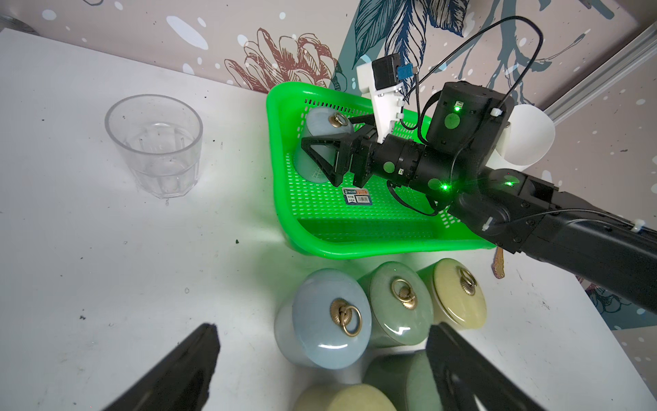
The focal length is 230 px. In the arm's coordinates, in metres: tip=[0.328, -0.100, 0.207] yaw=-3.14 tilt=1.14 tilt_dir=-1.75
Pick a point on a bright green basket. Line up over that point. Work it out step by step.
Bright green basket: pixel (355, 250)
Spot straight below the gripper: (255, 361)
Gap right in the picture ≈ 0.073 m
Gap up in the picture ≈ 0.088 m
Picture right, in the arm's axes = (cos(yaw), sin(yaw)) = (cos(-3.14), sin(-3.14)) = (-1.000, -0.002)
Picture up, in the arm's axes = (-sin(yaw), cos(yaw)) = (0.002, -1.000)
Move = gap right · picture right + gap up · picture up = 0.073 · (-1.000, -0.002) + 0.088 · (0.002, -1.000) = (-0.073, -0.088) m
Target = tip + move = (0.328, -0.100) + (-0.073, -0.088) = (0.255, -0.188) m
Length of the move = √((-0.073)² + (-0.088)²) = 0.114 m
Lined up before the move (within 0.02 m)? 0.114 ≥ 0.02, so no
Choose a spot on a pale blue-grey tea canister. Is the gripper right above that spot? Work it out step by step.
Pale blue-grey tea canister: pixel (320, 124)
Spot straight below the gripper: (255, 361)
Gap right in the picture ≈ 0.027 m
Gap up in the picture ≈ 0.248 m
Picture right, in the arm's axes = (cos(yaw), sin(yaw)) = (cos(-3.14), sin(-3.14)) = (-1.000, -0.002)
Picture up, in the arm's axes = (-sin(yaw), cos(yaw)) = (0.002, -1.000)
Move = gap right · picture right + gap up · picture up = 0.027 · (-1.000, -0.002) + 0.248 · (0.002, -1.000) = (-0.027, -0.248) m
Target = tip + move = (0.328, -0.100) + (-0.027, -0.248) = (0.301, -0.348) m
Length of the move = √((-0.027)² + (-0.248)²) = 0.249 m
Lined up (within 0.02 m)? 0.249 ≥ 0.02, so no
